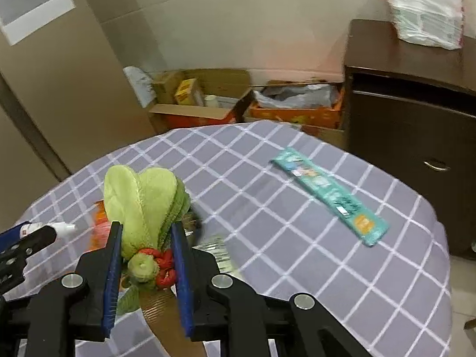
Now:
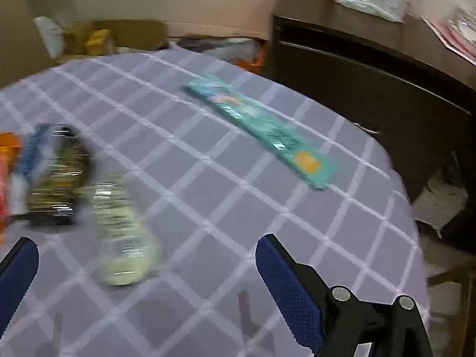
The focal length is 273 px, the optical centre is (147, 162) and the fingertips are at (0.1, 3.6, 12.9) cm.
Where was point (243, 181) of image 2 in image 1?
[314, 241]
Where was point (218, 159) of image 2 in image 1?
[296, 223]
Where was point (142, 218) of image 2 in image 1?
[239, 270]
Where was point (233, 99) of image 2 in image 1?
[310, 172]
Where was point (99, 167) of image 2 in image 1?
[206, 229]
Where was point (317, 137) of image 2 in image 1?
[374, 201]
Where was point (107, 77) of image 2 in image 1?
[209, 150]
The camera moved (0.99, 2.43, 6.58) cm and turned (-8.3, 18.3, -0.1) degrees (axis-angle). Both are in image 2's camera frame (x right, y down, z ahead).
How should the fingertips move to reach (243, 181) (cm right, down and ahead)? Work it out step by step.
Same point in image 1: (314, 241)
Lens distortion: too large to triangulate
Estimated depth ≈ 17.3 cm
Right of the camera ≈ 6.4 cm
Down from the camera ≈ 1.3 cm
Offset = (right, down, depth) - fingertips = (6.4, 1.3, 17.3) - (0.1, 3.6, 12.9) = (6.3, -2.3, 4.4) cm
Is that point where the fingertips would close? no
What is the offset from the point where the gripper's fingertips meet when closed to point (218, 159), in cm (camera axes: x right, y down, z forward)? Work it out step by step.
Same point in image 1: (296, 223)
Lens distortion: too large to triangulate
Estimated depth ≈ 18.9 cm
Right of the camera = (x - centre x) * depth / focal length = (218 - 147) * 18.9 / 273 = 4.9 cm
Down from the camera = (y - centre y) * depth / focal length = (159 - 162) * 18.9 / 273 = -0.2 cm
Offset = (right, down, depth) - fingertips = (4.9, -0.2, 18.9) - (0.1, 3.6, 12.9) = (4.8, -3.8, 6.0) cm
Is that point where the fingertips would close? no
